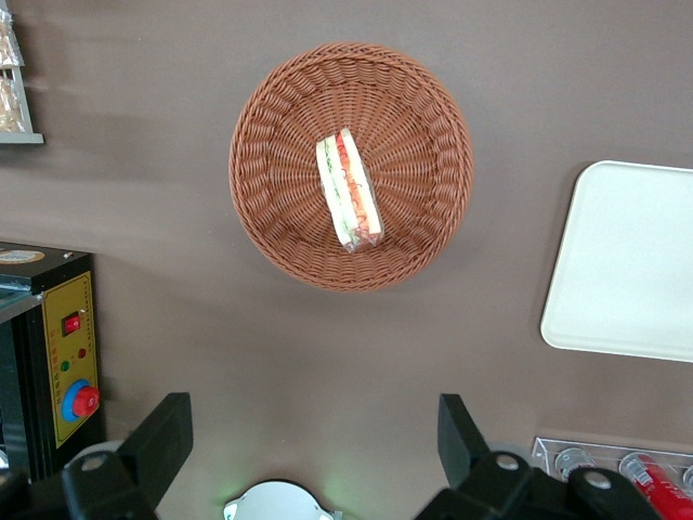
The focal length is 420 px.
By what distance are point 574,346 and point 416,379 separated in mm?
234

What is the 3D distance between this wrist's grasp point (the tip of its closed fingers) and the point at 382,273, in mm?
390

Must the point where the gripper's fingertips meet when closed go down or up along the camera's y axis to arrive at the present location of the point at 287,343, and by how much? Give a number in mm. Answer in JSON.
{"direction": "down", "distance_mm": 64}

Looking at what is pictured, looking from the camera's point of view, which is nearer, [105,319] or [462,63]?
[462,63]

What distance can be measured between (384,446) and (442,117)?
501 mm

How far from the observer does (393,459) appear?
26.74 inches

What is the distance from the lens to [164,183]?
1.858ft

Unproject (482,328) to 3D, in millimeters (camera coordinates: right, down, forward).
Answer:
(193, 91, 608)

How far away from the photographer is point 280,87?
0.490m

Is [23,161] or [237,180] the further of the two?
[23,161]

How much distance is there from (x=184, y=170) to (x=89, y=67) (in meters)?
0.168

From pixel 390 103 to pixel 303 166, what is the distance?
13.4cm

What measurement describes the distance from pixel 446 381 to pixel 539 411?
0.504 feet

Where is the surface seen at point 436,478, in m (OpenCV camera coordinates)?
(0.144, 0.349, 0.686)

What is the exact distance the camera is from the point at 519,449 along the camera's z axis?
664 mm

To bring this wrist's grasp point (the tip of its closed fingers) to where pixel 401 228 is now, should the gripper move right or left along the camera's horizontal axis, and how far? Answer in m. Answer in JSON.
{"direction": "right", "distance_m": 0.081}

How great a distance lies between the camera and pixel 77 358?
1.901 feet

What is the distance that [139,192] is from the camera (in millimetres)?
571

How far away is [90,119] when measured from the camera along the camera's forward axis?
0.546 m

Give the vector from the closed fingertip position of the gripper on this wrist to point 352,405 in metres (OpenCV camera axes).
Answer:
(0.017, 0.165, 0.489)

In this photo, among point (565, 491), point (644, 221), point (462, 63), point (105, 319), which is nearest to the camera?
point (565, 491)

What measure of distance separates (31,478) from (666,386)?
2.911 feet

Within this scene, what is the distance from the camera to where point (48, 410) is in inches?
20.96

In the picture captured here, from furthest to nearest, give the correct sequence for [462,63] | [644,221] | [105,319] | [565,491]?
[105,319] → [644,221] → [462,63] → [565,491]

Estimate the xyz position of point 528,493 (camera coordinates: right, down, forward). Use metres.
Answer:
(0.042, 0.053, 0.098)

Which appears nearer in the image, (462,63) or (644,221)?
(462,63)

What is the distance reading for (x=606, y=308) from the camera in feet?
1.936
